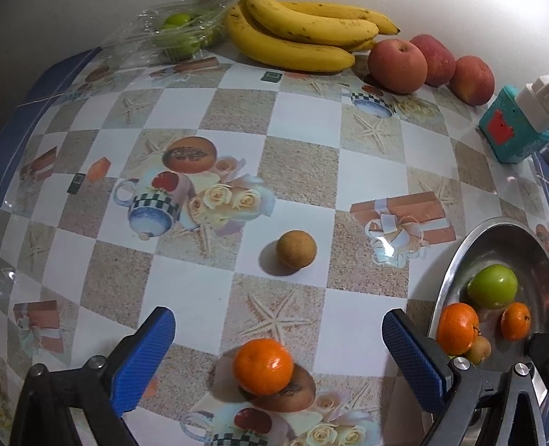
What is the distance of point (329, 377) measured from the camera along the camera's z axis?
149 millimetres

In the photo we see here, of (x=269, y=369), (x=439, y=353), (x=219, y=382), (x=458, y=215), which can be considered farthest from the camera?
(x=458, y=215)

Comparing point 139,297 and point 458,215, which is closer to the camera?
point 139,297

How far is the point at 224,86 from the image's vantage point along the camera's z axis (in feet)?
0.805

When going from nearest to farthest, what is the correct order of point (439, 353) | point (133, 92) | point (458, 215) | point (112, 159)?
1. point (439, 353)
2. point (458, 215)
3. point (112, 159)
4. point (133, 92)

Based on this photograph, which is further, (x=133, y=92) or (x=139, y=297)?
(x=133, y=92)

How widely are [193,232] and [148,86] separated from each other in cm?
21.4

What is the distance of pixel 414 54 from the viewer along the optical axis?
0.204m

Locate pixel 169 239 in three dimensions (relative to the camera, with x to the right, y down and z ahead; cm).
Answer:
(-8.3, 1.2, 18.6)

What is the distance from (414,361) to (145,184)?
230mm

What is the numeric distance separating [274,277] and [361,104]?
202 millimetres

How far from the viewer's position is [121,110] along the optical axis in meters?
0.239

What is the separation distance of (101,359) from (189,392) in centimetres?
11.1

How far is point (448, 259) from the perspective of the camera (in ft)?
0.587

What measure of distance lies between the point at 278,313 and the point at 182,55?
33.1 cm

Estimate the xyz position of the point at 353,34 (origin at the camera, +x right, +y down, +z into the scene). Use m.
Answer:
(0.088, -0.215, 0.214)

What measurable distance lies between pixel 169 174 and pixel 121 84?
201 mm

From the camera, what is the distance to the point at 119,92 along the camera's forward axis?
0.252 meters

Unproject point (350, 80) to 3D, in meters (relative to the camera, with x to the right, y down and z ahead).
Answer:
(0.091, -0.173, 0.257)

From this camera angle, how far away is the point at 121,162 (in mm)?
213

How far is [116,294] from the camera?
16.8cm

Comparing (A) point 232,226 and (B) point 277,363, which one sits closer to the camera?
(B) point 277,363

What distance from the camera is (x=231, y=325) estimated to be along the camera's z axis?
163 mm
